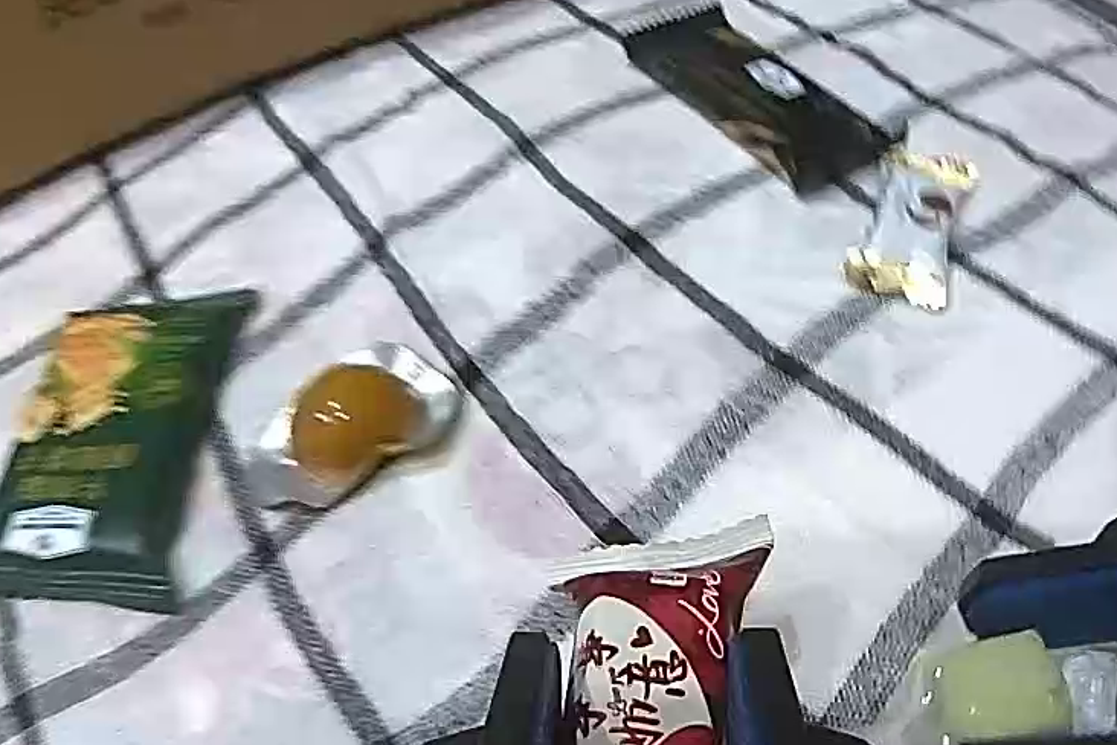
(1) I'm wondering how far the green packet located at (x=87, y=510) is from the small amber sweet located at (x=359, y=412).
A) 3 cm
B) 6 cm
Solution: B)
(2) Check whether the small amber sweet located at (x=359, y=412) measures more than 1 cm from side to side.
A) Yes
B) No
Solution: A)
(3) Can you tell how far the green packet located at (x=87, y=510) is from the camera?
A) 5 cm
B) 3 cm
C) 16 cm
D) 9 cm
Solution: C)
